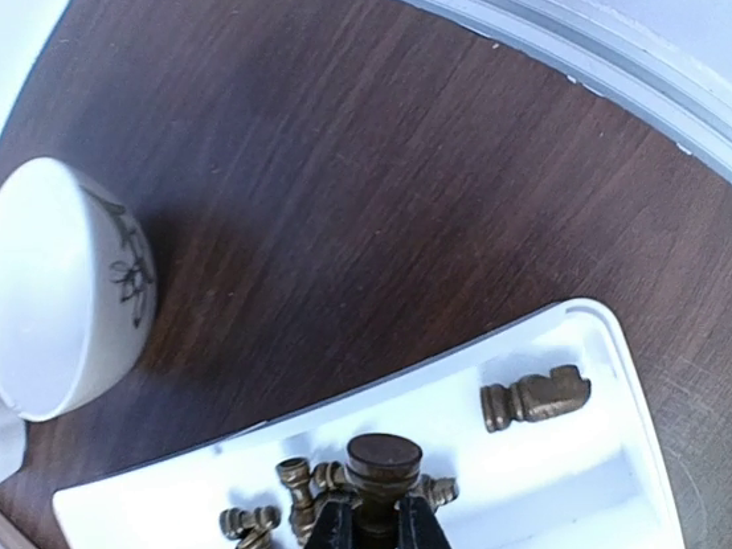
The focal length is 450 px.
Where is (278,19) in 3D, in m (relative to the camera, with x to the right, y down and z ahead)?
(-0.044, -0.129, 0.199)

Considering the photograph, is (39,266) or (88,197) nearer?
(88,197)

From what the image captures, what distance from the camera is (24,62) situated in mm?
293

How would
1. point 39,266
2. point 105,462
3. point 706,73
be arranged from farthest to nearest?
point 105,462 → point 39,266 → point 706,73

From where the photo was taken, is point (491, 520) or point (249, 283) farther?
point (249, 283)

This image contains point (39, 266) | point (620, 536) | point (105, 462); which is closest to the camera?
point (620, 536)

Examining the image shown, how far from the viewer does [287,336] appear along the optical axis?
18.5 centimetres

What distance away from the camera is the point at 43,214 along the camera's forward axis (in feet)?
0.61

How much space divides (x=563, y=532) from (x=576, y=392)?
0.06m

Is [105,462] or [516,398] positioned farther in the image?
[105,462]

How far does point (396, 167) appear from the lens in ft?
0.57

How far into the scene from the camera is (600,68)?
0.515 feet

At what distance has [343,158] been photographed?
183mm

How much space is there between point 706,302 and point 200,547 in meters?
0.26

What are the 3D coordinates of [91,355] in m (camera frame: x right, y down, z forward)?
(-0.102, 0.030, 0.144)

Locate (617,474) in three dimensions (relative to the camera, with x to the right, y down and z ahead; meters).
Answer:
(0.093, 0.074, 0.136)

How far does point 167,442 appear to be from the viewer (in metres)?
0.20

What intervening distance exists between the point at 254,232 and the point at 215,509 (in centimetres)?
13.5

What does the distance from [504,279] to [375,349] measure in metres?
0.06

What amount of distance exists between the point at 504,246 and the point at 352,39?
0.12m

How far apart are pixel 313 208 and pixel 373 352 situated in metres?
0.06

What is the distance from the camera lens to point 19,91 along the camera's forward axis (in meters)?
0.29

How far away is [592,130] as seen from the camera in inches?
5.95
